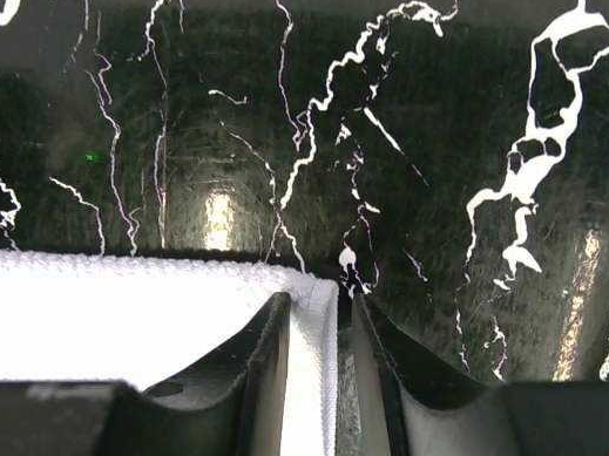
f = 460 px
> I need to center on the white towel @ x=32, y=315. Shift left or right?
Left.
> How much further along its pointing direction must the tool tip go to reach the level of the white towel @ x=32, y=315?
Approx. 0.009 m.
